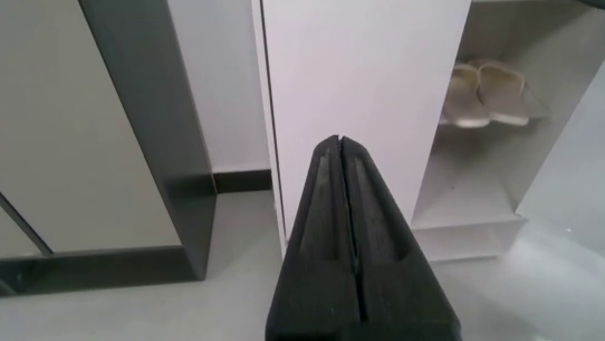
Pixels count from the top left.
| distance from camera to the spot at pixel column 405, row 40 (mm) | 429 |
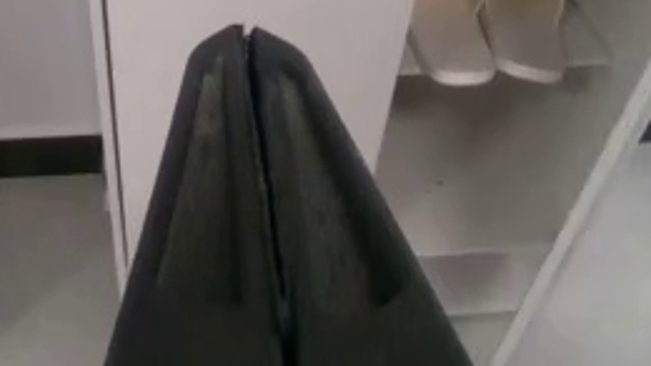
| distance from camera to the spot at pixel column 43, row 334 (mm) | 905 |
